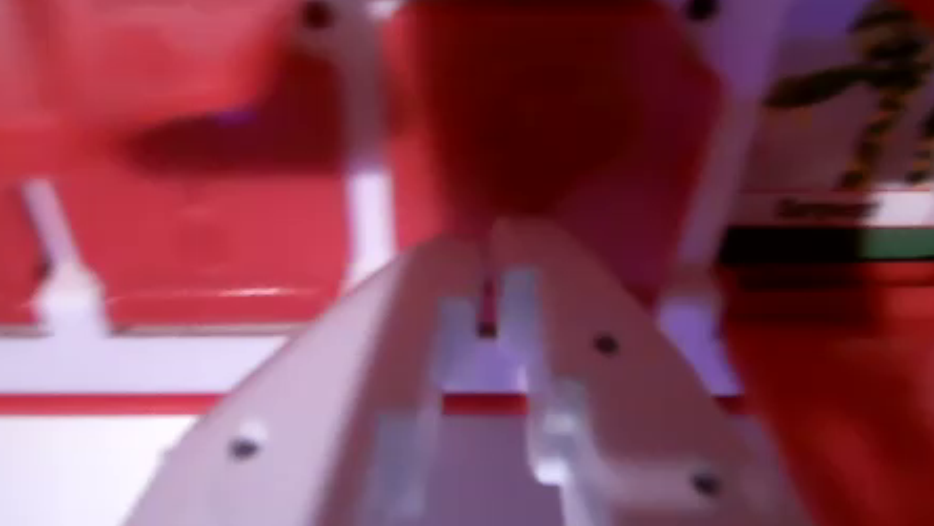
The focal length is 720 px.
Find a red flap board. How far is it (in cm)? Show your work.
Location: (564, 106)
Opposite edges: (392, 92), (701, 158)
Size in the image = √((701 - 392)² + (158 - 92)²) = 316 px
Physical size ≈ 2.8 cm
Distance = focal length · physical size / size in the image = 720 · 2.8 / 316 = 6.4 cm
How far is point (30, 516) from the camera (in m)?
0.093
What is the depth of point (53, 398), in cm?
8.9
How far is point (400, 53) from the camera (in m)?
0.060
